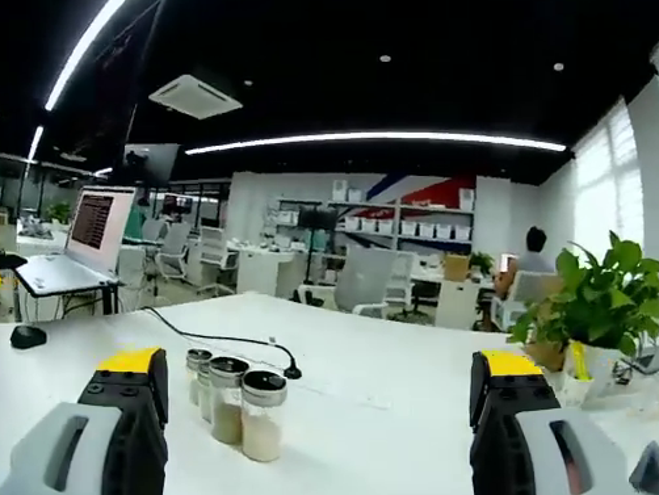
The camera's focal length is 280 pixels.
depth of the surface at [537, 155]
I need it in metres. Roughly is fine. -> 3.6 m
From the surface at [517, 275], how far is the surface at [272, 172] in metres? Roughly is fine. -> 4.6 m
Camera distance of the seasoning bottles near [233, 399] in metres? Roughly is fine. -> 0.3 m
